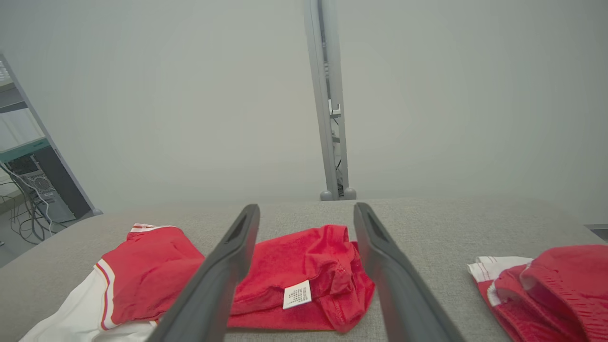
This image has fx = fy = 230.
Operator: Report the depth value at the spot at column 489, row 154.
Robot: The distance between the camera and the spot at column 489, row 154 comes out to 62.6 centimeters.
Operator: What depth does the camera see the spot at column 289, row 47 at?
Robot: Seen from the camera, the spot at column 289, row 47 lies at a depth of 58.8 centimeters.
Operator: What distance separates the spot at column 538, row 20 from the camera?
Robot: The distance from the camera to the spot at column 538, row 20 is 47.0 centimeters.
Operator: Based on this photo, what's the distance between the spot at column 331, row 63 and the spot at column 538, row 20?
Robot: Straight-line distance, the spot at column 331, row 63 to the spot at column 538, row 20: 45.9 centimeters.
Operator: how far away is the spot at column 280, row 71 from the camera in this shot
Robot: The spot at column 280, row 71 sits 61.8 centimeters from the camera.
